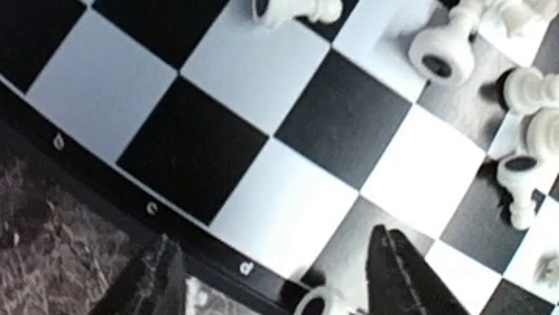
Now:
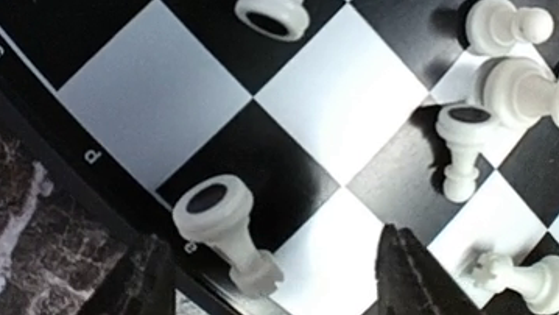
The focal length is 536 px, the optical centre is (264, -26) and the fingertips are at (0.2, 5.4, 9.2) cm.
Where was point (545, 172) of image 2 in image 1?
out of view
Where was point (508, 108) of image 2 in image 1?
[548, 149]
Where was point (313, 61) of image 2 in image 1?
[397, 154]
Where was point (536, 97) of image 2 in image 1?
out of view
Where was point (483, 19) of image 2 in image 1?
[517, 88]
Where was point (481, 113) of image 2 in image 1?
[529, 160]
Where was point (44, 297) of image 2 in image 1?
out of view
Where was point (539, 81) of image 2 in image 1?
out of view
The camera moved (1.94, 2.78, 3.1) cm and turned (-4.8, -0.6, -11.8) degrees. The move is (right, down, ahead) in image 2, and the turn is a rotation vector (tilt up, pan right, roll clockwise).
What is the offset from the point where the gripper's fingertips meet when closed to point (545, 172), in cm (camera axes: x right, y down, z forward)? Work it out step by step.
In image 1: out of view, so can't triangulate
Depth by eye ≈ 13.3 cm
Right of the camera ≈ 8.2 cm
Down from the camera ≈ 5.7 cm
Offset = (right, down, depth) − fingertips = (8.2, 5.7, 13.3) − (0.2, 5.4, 9.2) = (8.0, 0.3, 4.1) cm
Between the fingers? no
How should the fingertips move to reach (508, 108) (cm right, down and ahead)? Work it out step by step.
In image 1: (548, 149)
Lens distortion: too large to triangulate
Depth by eye ≈ 12.2 cm
Right of the camera ≈ 6.1 cm
Down from the camera ≈ 3.4 cm
Offset = (right, down, depth) − fingertips = (6.1, 3.4, 12.2) − (0.2, 5.4, 9.2) = (5.9, -2.0, 3.0) cm
Between the fingers? no
